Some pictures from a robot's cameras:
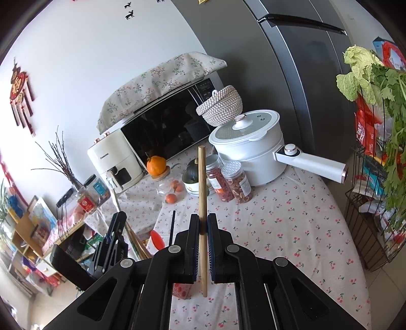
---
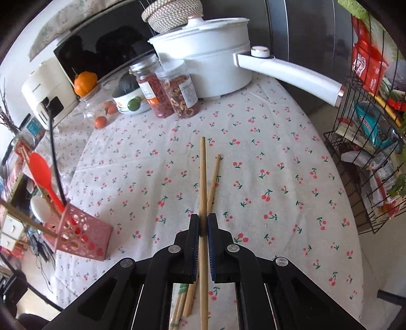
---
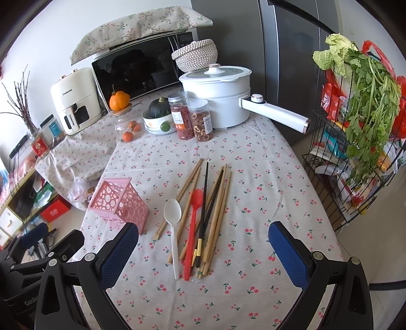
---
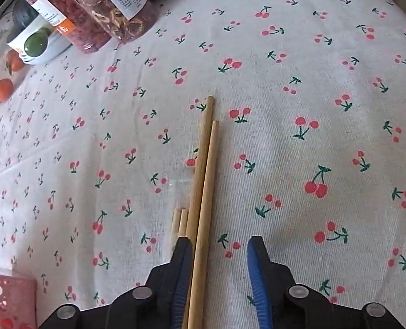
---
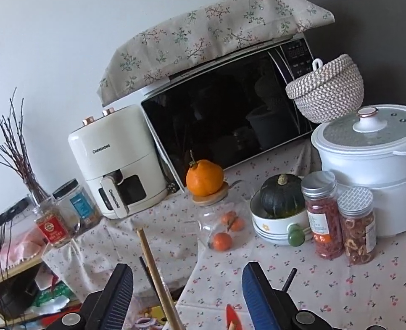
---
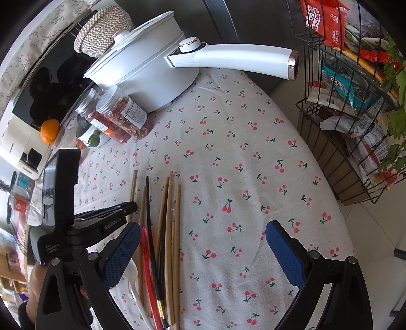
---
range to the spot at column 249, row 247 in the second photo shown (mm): 168
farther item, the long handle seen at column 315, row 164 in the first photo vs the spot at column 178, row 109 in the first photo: spot at column 178, row 109 in the first photo
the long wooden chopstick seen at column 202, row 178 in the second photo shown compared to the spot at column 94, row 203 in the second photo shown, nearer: long wooden chopstick seen at column 202, row 178 in the second photo shown
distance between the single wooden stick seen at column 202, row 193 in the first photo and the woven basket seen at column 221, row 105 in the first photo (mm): 419
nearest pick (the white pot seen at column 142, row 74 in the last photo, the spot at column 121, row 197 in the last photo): white pot seen at column 142, row 74 in the last photo
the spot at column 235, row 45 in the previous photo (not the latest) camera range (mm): 548
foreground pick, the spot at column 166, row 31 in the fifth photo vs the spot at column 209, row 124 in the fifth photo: spot at column 166, row 31 in the fifth photo
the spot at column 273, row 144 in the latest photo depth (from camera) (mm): 197
